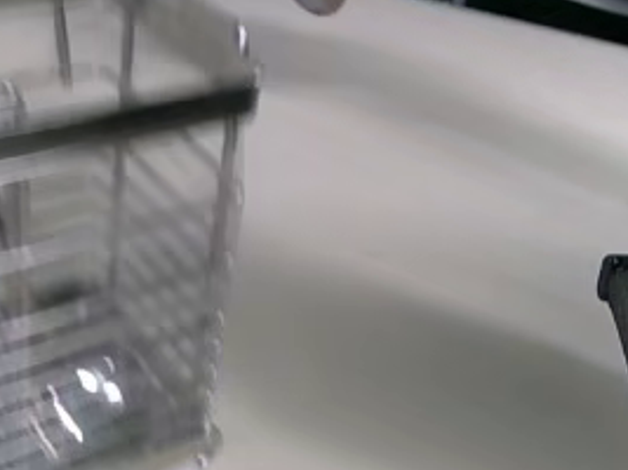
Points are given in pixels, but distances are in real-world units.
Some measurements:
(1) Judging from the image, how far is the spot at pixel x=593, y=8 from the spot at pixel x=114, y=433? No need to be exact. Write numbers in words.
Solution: Seventy-one centimetres
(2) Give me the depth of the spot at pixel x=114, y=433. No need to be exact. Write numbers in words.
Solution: Twenty-six centimetres
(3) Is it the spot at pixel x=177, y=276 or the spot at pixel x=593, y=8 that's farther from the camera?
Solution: The spot at pixel x=593, y=8
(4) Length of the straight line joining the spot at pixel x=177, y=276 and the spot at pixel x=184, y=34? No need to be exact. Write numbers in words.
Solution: Six centimetres
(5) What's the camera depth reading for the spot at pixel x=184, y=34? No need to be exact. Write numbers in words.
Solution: Twenty-three centimetres
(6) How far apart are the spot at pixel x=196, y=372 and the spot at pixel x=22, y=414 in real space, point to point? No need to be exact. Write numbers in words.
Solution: Five centimetres
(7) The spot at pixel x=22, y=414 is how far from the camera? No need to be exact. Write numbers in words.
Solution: Twenty-three centimetres
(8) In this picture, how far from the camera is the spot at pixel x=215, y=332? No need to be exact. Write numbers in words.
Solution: Twenty-six centimetres
